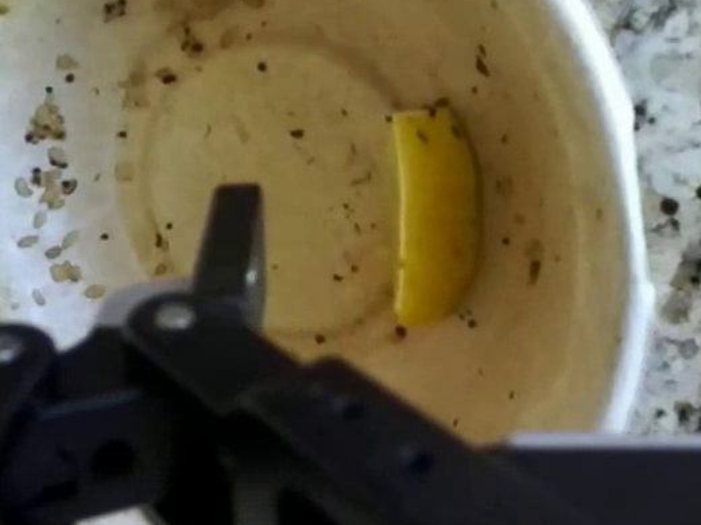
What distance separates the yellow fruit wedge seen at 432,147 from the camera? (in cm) ~24.1 cm
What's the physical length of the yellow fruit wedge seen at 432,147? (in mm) ~55 mm
